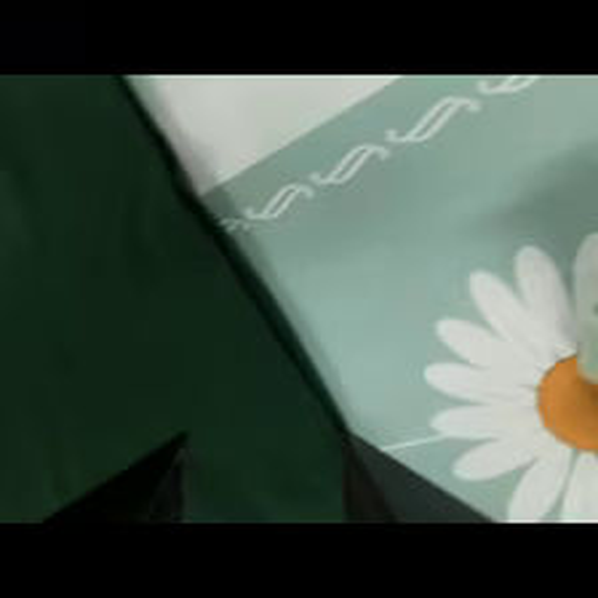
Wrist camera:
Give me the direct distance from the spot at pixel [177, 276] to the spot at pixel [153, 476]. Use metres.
0.155 metres
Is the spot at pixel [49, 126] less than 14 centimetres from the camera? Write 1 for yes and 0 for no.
0
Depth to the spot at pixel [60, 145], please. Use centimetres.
31.0 centimetres
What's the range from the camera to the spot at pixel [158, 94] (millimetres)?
283 millimetres
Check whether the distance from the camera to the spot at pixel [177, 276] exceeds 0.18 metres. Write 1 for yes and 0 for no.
1
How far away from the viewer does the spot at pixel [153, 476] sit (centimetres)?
15.6 centimetres
